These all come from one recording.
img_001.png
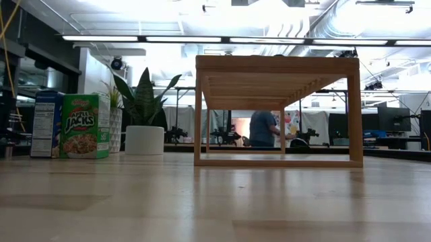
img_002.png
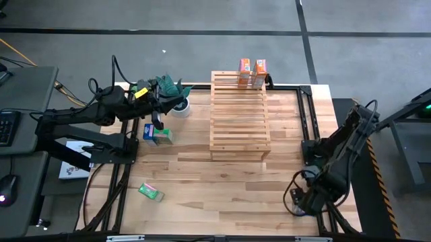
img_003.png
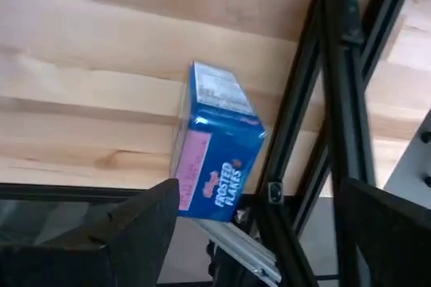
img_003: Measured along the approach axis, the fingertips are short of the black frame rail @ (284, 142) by 7 inches.
